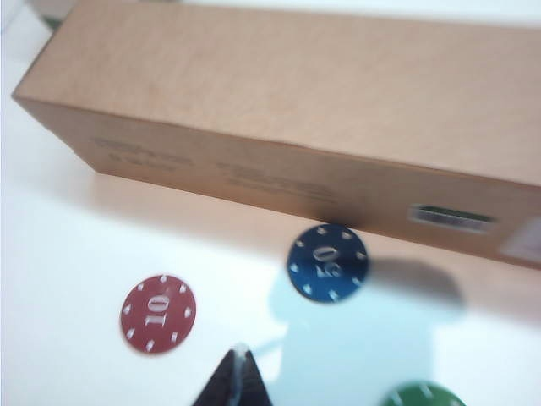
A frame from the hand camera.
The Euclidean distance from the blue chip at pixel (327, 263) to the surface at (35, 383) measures 6.1 in.
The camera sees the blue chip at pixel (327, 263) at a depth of 7.2 in.
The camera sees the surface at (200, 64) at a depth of 6.2 in.
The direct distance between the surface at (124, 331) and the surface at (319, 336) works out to 3.8 in.
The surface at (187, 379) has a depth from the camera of 7.0 in.
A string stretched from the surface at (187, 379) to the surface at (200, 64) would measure 5.5 in.
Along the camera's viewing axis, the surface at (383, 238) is 7.3 in out.
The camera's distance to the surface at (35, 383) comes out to 7.5 in.
